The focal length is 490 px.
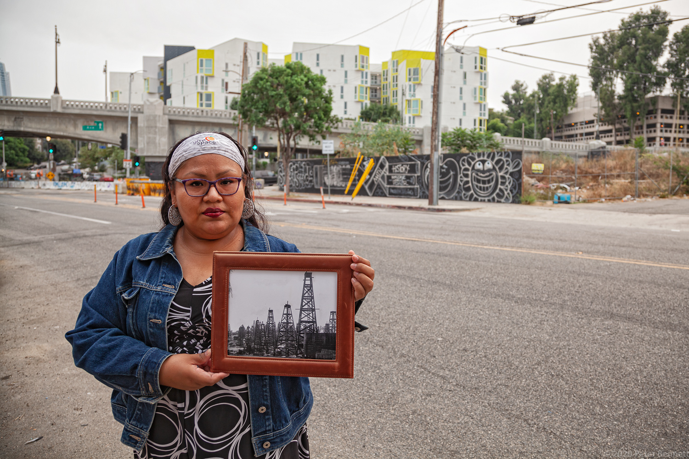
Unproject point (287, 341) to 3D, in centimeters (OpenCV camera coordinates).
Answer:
(-17, 34, 149)

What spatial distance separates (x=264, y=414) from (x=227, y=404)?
125mm

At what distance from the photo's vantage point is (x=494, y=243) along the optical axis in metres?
9.80

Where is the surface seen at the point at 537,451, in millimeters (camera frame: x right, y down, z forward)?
(1071, 1237, 2697)

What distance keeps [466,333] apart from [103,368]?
3585 mm

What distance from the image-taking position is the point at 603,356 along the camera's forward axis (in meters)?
3.97

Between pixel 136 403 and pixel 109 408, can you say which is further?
pixel 109 408

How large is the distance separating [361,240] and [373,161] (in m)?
21.3

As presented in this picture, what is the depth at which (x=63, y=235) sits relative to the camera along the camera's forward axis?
1142cm

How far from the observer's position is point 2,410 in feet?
10.7

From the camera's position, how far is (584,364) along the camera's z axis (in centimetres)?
382

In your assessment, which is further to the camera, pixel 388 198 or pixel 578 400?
pixel 388 198

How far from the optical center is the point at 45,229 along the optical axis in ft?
41.5

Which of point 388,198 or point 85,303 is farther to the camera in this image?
point 388,198

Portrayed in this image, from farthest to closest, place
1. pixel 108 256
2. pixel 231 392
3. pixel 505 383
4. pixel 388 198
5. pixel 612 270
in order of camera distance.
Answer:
pixel 388 198 → pixel 108 256 → pixel 612 270 → pixel 505 383 → pixel 231 392

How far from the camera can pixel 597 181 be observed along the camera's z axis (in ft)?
88.8

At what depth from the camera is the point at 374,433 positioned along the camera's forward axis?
2914 millimetres

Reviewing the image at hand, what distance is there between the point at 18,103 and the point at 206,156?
155 ft

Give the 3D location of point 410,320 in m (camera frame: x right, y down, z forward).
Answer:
(0.67, 0.92, 4.91)

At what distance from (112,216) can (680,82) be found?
8232cm

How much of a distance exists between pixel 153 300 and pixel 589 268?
7.10m

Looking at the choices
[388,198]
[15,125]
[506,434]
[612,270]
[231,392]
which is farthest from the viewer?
[15,125]

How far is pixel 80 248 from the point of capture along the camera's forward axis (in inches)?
375
